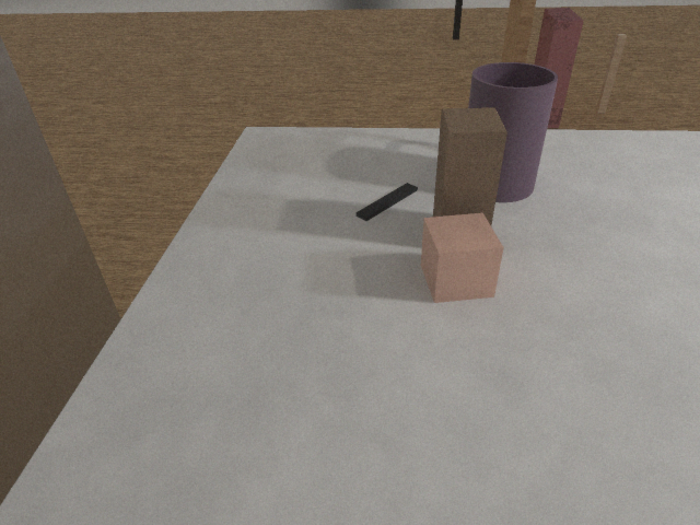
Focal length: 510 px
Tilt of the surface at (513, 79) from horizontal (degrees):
90 degrees
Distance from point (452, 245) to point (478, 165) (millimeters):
73 millimetres
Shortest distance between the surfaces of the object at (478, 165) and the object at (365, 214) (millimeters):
46 millimetres
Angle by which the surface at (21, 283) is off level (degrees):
90 degrees
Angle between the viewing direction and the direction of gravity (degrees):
52 degrees
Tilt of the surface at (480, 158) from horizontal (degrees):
90 degrees
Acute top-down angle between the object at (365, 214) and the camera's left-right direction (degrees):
46 degrees
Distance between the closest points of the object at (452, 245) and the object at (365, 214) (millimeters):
84 millimetres
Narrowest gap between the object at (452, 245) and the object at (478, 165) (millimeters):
15 millimetres
